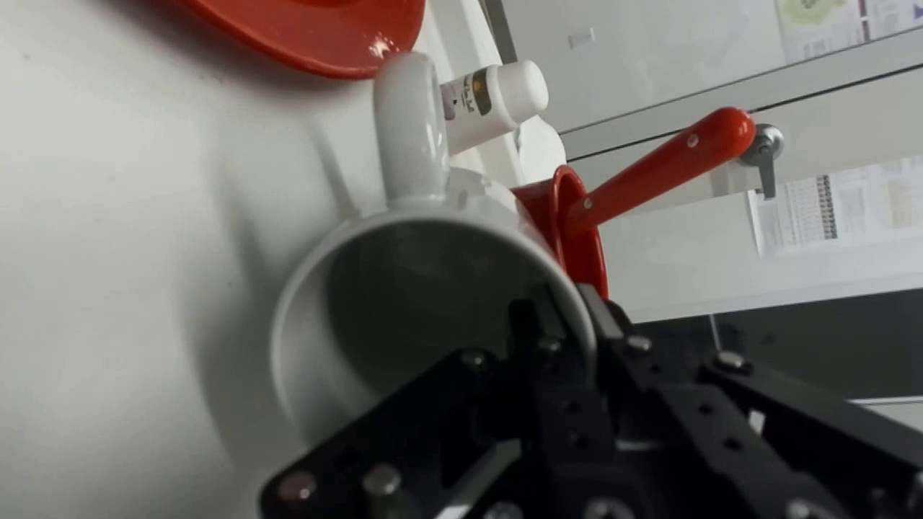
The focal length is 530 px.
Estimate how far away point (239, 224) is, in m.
0.169
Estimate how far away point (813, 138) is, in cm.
217.4
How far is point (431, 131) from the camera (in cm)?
14.3
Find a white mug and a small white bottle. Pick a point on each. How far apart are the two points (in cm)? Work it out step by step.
White mug: pixel (402, 289), depth ≈ 19.7 cm
Small white bottle: pixel (495, 98), depth ≈ 27.4 cm
Offset in the image plane ≈ 10.3 cm
Depth offset = 27.4 − 19.7 = 7.7 cm
Total distance = √(offset in the image plane² + depth offset²) = √(10.3² + 7.7²) = 12.9 cm
